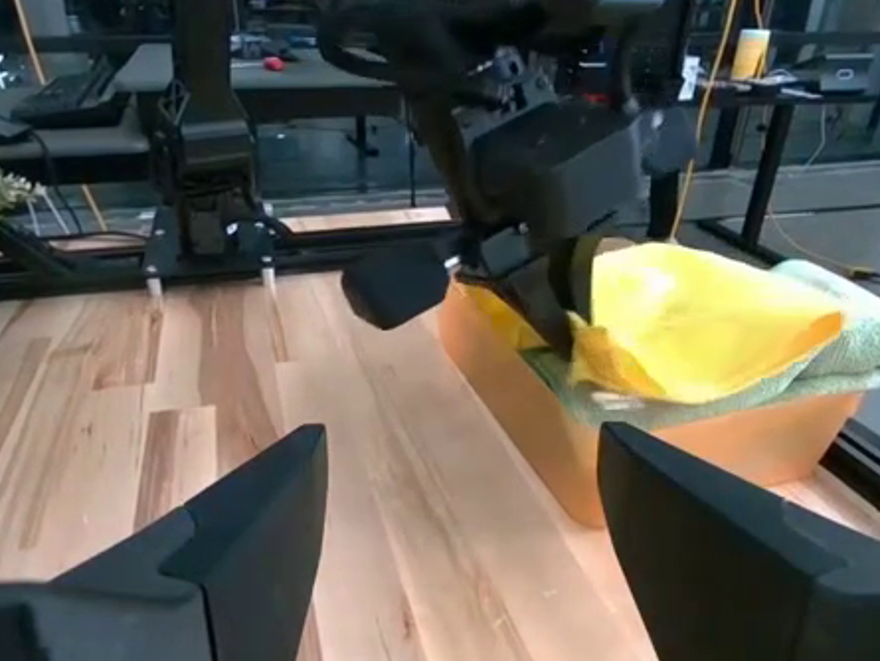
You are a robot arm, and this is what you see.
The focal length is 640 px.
fingertip-to-light green towel at pixel column 863, row 339 lateral offset = right 21.6 cm
sensor-to-light green towel at pixel column 863, row 339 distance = 32.2 cm
